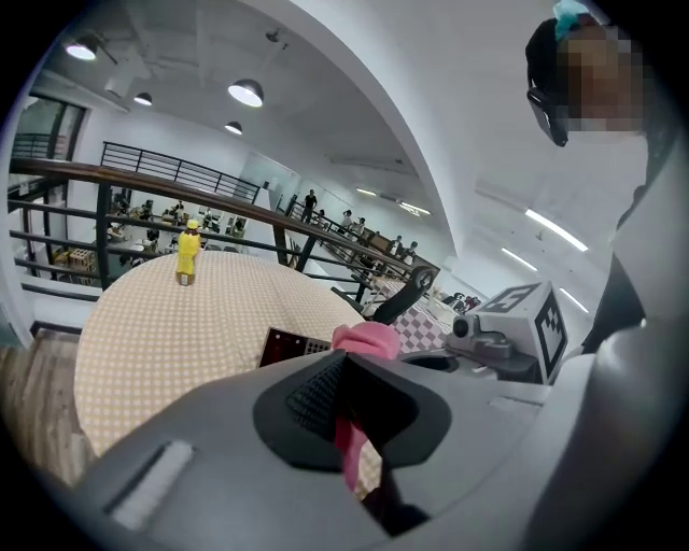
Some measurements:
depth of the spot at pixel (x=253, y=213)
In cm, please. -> 90.8 cm
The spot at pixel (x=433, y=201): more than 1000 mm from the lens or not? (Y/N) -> Y
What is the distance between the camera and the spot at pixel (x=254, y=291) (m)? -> 0.617 m
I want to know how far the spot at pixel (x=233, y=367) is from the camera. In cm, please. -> 32.2 cm
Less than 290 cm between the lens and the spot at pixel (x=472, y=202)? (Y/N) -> N
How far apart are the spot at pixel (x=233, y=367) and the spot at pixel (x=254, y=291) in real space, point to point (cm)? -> 34.8 cm
